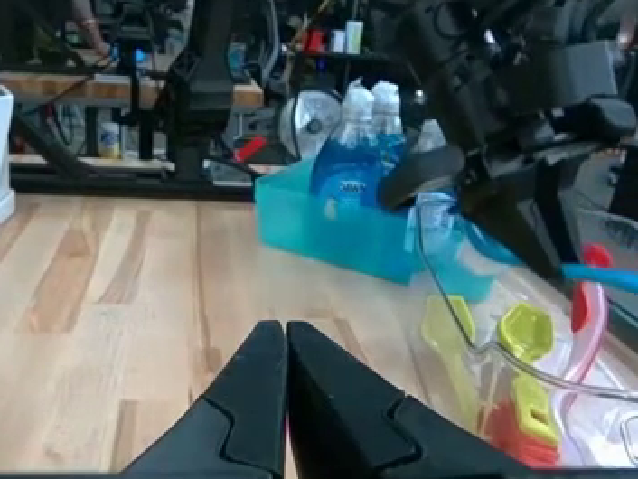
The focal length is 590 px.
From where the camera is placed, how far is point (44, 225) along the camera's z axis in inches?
23.83

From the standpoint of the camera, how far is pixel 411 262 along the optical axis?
56.4cm

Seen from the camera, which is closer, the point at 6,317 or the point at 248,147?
the point at 6,317

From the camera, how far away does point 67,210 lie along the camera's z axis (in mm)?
655

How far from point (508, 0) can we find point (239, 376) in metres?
0.352

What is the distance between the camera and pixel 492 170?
370 millimetres

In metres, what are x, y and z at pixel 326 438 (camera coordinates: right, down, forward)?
(0.001, 0.027, 0.079)

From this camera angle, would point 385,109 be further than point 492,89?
Yes

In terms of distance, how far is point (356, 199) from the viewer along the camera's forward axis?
22.30 inches

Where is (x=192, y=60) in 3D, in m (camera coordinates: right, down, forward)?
(-0.148, -0.208, 0.678)

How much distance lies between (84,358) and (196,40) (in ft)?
1.382

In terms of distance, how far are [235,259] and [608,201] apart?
3689mm

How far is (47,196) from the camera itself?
69.2 centimetres

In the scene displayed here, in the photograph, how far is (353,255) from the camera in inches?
23.09

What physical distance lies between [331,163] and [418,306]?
15.5 centimetres

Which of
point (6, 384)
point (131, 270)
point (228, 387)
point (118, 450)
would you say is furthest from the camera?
point (131, 270)

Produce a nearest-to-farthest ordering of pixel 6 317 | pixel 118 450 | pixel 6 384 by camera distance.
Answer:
pixel 118 450
pixel 6 384
pixel 6 317

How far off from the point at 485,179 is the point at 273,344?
305mm

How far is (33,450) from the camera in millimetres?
301

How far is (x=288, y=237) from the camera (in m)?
0.614

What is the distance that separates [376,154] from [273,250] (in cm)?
14.7

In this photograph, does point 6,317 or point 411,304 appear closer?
point 6,317

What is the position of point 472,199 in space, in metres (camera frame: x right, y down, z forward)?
(0.095, -0.025, 0.385)
